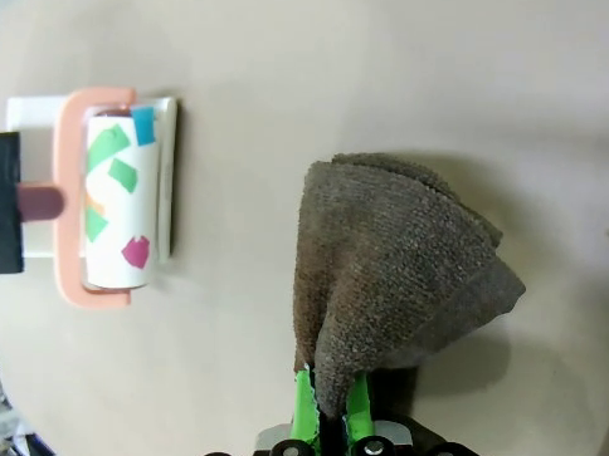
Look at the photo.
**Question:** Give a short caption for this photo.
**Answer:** Green-tipped gripper holding a grey-brown cloth

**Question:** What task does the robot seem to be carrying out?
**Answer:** Picking up or moving a cloth

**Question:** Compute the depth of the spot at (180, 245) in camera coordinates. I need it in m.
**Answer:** about 0.30 metres

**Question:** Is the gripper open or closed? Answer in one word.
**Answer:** Closed

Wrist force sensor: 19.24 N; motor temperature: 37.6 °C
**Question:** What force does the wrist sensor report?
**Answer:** 19.24 N

